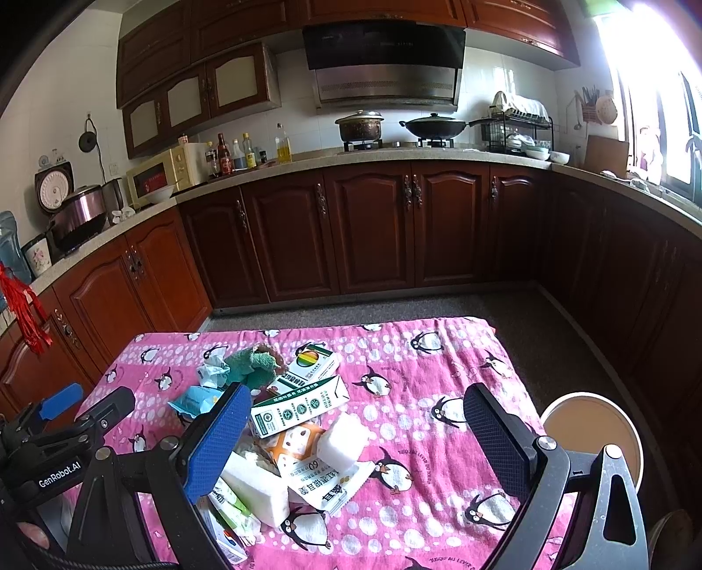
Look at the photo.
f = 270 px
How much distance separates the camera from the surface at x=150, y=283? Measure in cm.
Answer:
96.8 cm.
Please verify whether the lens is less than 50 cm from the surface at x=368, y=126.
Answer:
No.
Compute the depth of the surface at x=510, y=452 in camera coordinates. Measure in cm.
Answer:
6.9 cm.
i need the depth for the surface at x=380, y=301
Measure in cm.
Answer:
150.6 cm.
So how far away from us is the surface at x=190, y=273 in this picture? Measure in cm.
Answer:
128.3 cm.
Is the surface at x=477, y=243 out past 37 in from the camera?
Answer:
Yes.
